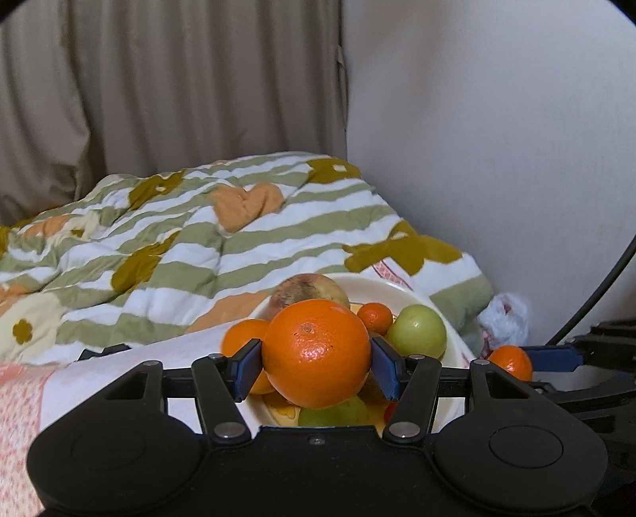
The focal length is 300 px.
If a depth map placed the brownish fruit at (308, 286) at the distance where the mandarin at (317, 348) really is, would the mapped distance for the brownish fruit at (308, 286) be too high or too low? too low
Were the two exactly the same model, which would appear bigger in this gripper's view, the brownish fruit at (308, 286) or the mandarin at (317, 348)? the mandarin
